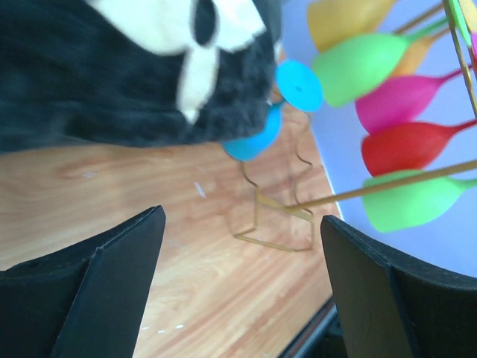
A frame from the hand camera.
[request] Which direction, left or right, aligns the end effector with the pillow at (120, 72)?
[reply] left
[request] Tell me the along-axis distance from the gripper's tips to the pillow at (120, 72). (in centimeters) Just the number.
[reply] 10
